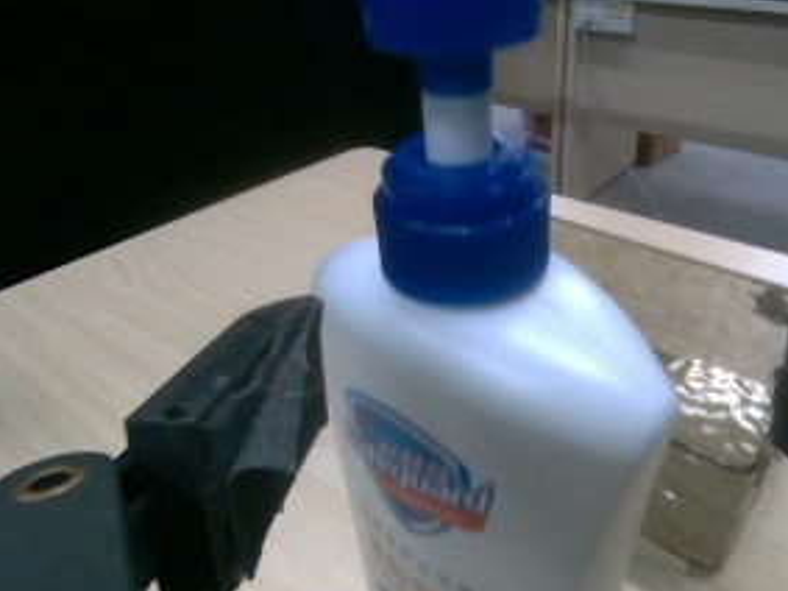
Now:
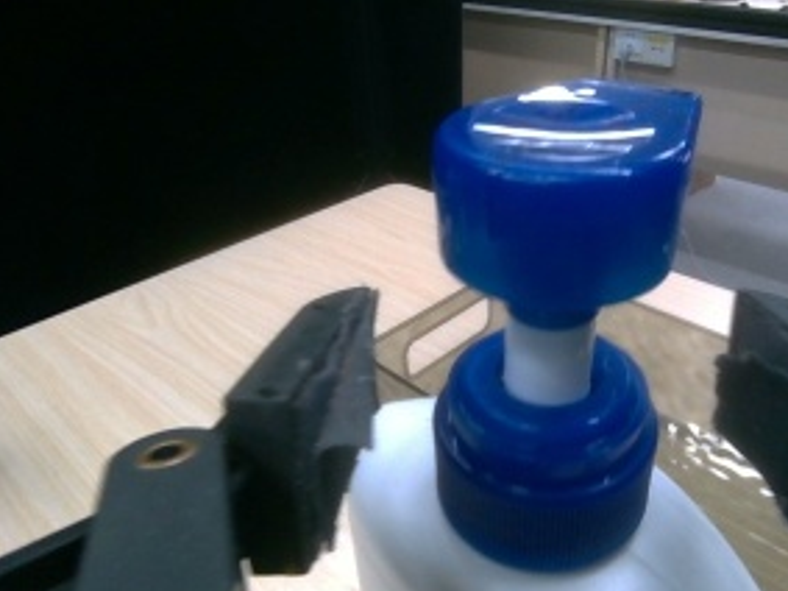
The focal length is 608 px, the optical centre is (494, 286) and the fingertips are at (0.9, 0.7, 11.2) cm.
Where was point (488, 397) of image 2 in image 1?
[413, 162]
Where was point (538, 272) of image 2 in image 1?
[433, 25]
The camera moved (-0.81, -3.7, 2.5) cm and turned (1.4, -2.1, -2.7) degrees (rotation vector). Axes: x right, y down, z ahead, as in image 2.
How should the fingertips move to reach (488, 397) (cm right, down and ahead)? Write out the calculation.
Match in image 1: (413, 162)
Lens distortion: small
Corrected for the turn = (413, 162) rotated by (-1.4, 2.1, 2.7) degrees = (441, 175)
Parallax in y = 175 - 397 = -222 px
Pixels from centre = 175 - 286 = -111 px
Depth = (focal length * move down - pixels from centre * move ahead) / parallax = (608 * (-3.7) - (-111) * 2.5) / (-222) = (-2249.6 - (-277.5)) / (-222) = -1972.1 / (-222) = 8.9 cm
Right of the camera = (x - centre x) * depth / focal length = (488 - 494) * 8.9 / 608 = -0.1 cm
Down from the camera = (y - centre y) * depth / focal length = (397 - 286) * 8.9 / 608 = 1.6 cm
From the fingertips = (right, down, depth) - fingertips = (-0.1, 1.6, 8.9) - (0.9, 0.7, 11.2) = (-1.0, 0.9, -2.3) cm
Is that point where the fingertips would close? maybe
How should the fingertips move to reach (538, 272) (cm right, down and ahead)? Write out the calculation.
Match in image 1: (433, 25)
Lens distortion: small
Corrected for the turn = (433, 25) rotated by (-1.4, 2.1, 2.7) degrees = (468, 41)
Parallax in y = 41 - 272 = -231 px
Pixels from centre = 41 - 286 = -245 px
Depth = (focal length * move down - pixels from centre * move ahead) / parallax = (608 * (-3.7) - (-245) * 2.5) / (-231) = (-2249.6 - (-612.5)) / (-231) = -1637.1 / (-231) = 7.1 cm
Right of the camera = (x - centre x) * depth / focal length = (538 - 494) * 7.1 / 608 = 0.5 cm
Down from the camera = (y - centre y) * depth / focal length = (272 - 286) * 7.1 / 608 = -0.2 cm
From the fingertips = (right, down, depth) - fingertips = (0.5, -0.2, 7.1) - (0.9, 0.7, 11.2) = (-0.4, -0.9, -4.1) cm
Is that point where the fingertips would close? no
